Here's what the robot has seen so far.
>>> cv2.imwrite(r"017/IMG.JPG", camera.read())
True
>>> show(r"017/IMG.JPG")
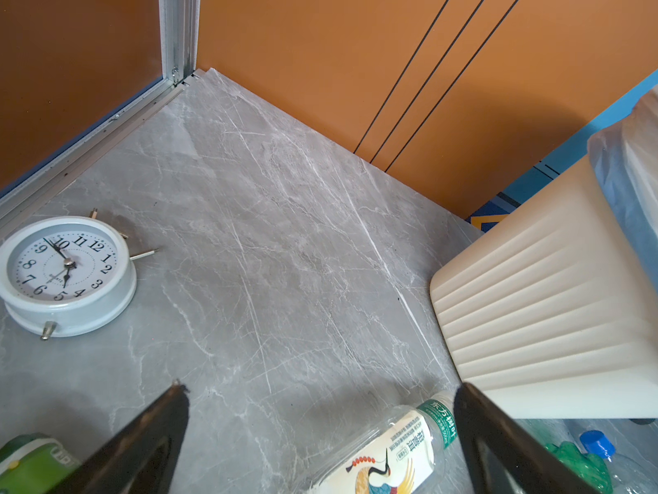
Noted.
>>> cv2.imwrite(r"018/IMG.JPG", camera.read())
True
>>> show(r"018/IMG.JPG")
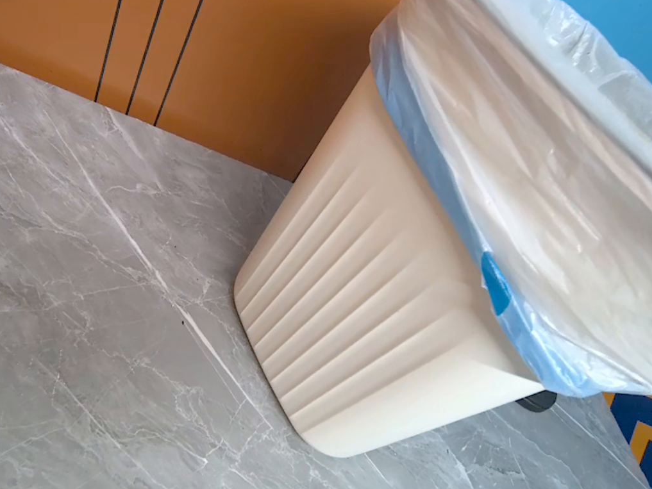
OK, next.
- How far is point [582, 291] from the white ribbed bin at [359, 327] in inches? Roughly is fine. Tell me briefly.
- Just about 5 in.
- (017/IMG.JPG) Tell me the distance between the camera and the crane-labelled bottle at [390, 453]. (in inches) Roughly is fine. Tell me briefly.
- About 9 in from the camera.
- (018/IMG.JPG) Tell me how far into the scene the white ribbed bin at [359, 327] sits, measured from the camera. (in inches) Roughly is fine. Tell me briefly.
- 12 in.
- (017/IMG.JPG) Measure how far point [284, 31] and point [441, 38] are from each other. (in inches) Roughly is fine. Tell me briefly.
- Around 9 in, point to point.
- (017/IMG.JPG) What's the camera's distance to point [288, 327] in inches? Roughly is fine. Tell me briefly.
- Looks like 12 in.
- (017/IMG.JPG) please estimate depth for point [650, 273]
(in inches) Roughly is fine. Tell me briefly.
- About 8 in.
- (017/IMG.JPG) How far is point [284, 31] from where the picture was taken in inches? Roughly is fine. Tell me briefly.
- About 17 in from the camera.
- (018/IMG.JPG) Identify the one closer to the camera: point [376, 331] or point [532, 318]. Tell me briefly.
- The closer one is point [532, 318].
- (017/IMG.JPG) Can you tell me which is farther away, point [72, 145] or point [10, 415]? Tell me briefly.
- Point [72, 145], it's more distant.
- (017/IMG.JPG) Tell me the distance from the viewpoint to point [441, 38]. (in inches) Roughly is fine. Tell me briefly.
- The camera is 15 in from point [441, 38].
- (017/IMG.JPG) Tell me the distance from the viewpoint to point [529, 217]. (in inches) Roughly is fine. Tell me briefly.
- 12 in or so.
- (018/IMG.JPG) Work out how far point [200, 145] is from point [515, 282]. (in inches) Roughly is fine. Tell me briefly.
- Straight line: 16 in.
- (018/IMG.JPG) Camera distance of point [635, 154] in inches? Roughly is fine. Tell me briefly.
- Depth: 8 in.
